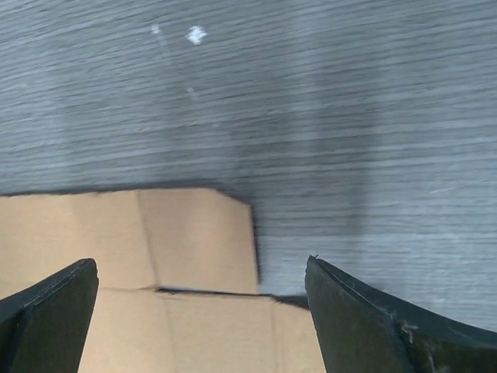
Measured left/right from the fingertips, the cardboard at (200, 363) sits one millimetre to the right.
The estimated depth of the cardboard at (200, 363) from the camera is two hundred seventeen millimetres.
